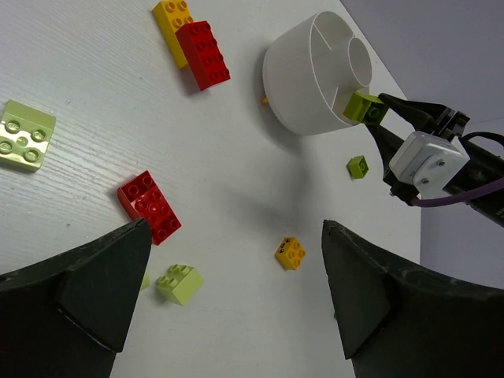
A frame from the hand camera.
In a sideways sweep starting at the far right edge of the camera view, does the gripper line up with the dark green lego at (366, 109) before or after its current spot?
before

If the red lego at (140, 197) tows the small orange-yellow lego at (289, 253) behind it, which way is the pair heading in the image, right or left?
left

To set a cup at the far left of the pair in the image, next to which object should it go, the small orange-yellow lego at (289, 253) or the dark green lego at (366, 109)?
the small orange-yellow lego

